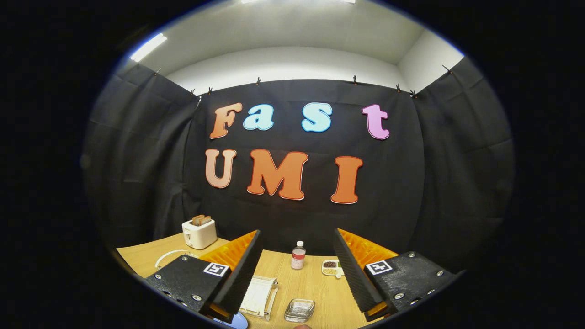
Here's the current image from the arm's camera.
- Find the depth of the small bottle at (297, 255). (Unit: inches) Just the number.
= 21.2
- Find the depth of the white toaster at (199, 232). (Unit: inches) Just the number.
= 22.4
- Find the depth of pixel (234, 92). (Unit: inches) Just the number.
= 39.5
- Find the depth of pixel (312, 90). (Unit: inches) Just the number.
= 34.3
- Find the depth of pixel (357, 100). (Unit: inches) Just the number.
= 31.7
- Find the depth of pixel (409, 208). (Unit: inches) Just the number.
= 26.1
